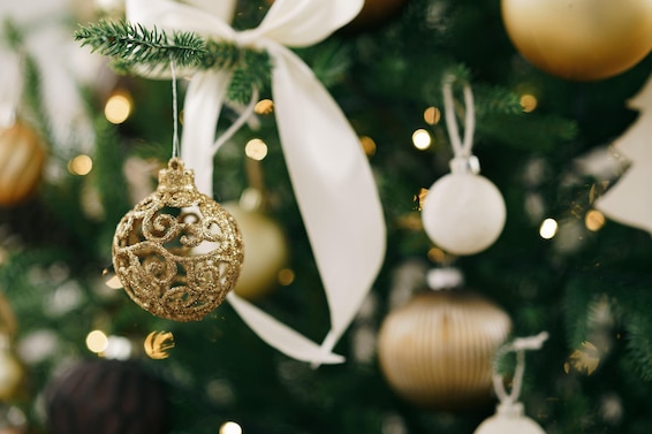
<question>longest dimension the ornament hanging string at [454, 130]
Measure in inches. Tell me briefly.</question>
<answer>2.0 inches or so.</answer>
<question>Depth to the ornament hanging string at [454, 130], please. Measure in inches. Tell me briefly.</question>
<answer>It's about 26.4 inches away.</answer>
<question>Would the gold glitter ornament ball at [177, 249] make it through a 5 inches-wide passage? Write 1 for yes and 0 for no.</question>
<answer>1</answer>
